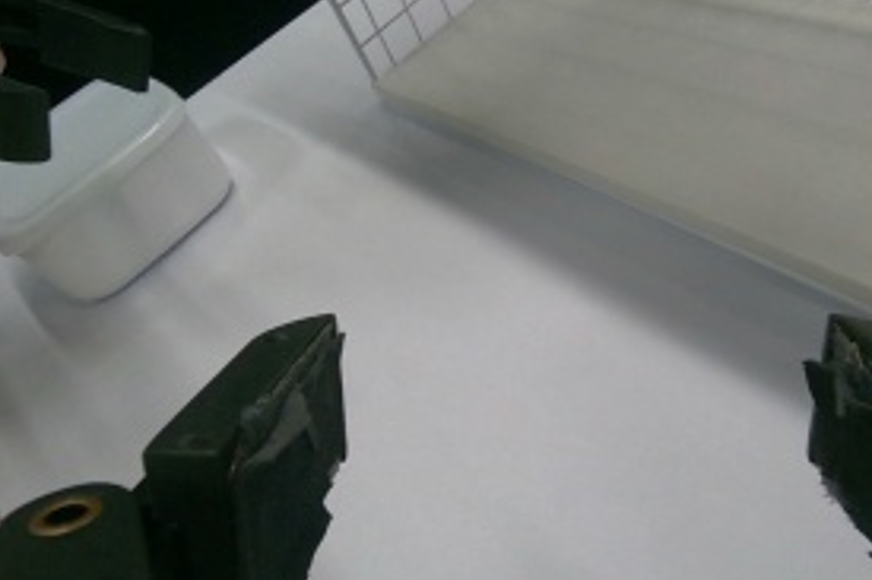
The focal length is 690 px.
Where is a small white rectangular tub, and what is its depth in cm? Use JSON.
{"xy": [93, 191], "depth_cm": 35.4}
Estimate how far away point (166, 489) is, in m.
0.066
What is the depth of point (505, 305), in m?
0.301
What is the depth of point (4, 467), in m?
0.336
